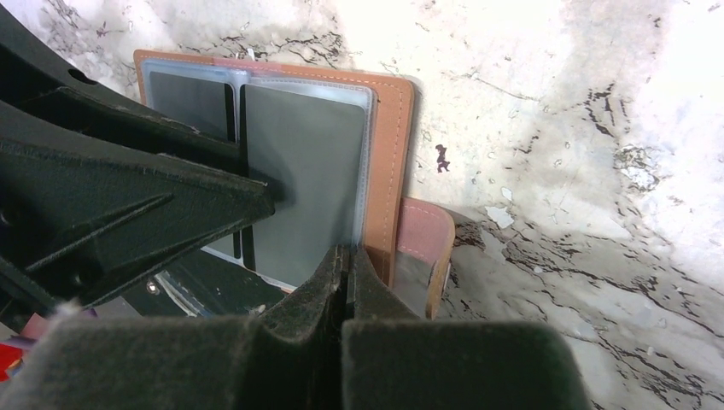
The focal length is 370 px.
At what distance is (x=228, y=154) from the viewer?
0.159 meters

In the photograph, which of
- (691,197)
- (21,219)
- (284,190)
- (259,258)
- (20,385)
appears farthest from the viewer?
(259,258)

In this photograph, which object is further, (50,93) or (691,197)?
(50,93)

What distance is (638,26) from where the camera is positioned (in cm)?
8.7

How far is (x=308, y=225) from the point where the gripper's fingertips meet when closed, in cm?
2.2

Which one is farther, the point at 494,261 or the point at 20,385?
the point at 494,261

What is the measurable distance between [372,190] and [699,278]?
0.316 feet

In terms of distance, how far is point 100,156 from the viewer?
0.368ft

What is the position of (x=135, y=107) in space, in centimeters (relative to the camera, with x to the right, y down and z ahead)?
(-9.0, -3.9, 14.5)

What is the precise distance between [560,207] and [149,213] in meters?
0.133

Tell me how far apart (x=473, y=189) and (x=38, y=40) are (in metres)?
0.168

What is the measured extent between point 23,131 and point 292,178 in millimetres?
83

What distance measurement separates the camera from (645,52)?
0.287 ft

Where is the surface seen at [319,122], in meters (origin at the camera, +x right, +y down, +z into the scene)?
(-0.017, -0.032, 0.138)

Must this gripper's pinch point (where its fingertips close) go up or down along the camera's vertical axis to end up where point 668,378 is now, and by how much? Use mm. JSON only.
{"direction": "down", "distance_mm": 30}

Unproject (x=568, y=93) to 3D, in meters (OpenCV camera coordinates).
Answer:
(0.055, -0.030, 0.098)

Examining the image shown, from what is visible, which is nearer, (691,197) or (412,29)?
(691,197)

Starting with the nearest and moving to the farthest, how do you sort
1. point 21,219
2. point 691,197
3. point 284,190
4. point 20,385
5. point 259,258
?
point 20,385
point 691,197
point 21,219
point 284,190
point 259,258

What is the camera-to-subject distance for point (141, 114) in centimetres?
14.3

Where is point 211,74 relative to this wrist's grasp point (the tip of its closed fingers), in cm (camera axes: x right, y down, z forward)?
(-6.1, -7.6, 0.9)

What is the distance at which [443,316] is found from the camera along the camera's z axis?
14.1 cm

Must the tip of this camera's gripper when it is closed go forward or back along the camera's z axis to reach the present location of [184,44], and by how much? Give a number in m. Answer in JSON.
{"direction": "forward", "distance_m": 0.029}

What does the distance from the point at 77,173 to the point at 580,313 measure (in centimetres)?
16.1

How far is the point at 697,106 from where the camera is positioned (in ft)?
0.280

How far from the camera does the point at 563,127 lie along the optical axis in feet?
0.333

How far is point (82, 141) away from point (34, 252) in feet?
0.131

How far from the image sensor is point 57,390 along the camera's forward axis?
30 millimetres
